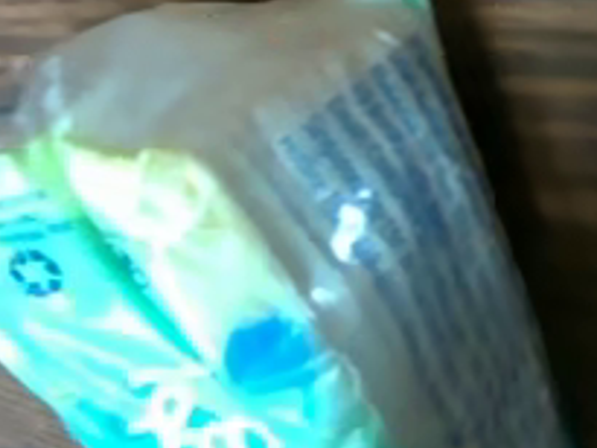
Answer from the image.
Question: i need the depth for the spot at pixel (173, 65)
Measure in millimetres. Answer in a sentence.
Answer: I'd estimate 72 mm.

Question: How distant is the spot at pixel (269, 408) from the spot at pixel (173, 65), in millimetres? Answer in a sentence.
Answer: It's about 26 mm.

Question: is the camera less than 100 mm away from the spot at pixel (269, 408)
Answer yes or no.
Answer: yes

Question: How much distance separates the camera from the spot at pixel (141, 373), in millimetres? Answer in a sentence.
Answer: It's roughly 81 mm from the lens.

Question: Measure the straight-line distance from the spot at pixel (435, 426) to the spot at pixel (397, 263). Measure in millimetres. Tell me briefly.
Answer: roughly 13 mm

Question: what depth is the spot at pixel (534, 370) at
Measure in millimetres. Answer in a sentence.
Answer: It's 84 mm away.

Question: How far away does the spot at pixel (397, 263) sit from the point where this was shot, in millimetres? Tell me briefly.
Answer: Approximately 70 mm.

